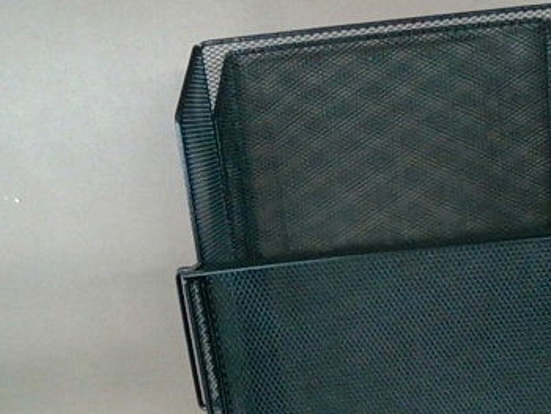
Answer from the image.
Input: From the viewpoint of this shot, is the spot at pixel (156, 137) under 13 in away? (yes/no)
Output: no
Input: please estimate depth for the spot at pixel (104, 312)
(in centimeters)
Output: The depth is 52.5 cm.
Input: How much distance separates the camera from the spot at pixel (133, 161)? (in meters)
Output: I'd say 0.502 m.
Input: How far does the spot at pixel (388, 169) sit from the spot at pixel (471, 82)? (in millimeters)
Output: Roughly 90 mm.
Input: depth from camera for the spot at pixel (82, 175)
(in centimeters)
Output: About 51.1 cm.
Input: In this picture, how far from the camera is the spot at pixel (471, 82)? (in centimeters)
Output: About 44.3 cm.
